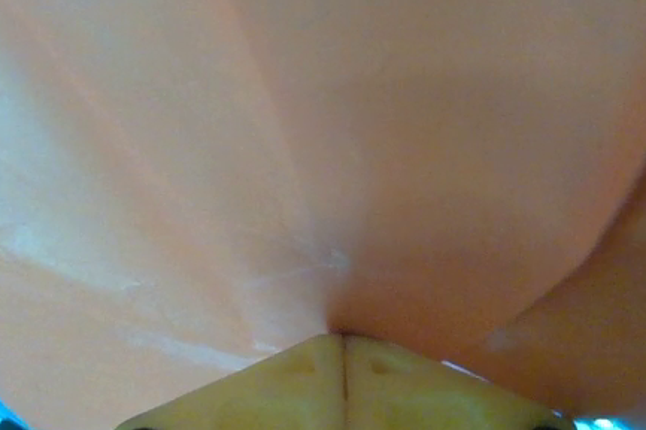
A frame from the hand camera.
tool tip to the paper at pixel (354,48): 0.051 m.
